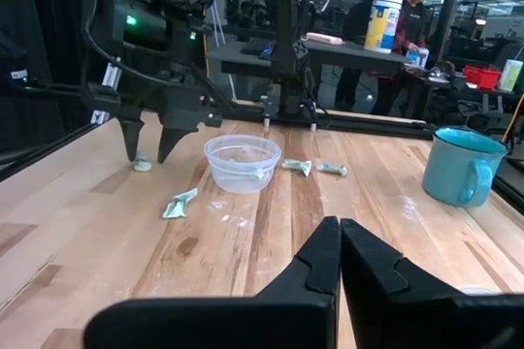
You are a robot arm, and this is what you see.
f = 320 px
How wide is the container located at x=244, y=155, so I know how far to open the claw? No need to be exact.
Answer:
Approximately 9 cm.
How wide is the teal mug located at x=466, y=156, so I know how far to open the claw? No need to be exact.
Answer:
Approximately 10 cm.
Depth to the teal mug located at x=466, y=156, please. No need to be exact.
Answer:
Its depth is about 45 cm.
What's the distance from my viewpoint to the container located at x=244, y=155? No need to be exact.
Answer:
I'd estimate 50 cm.
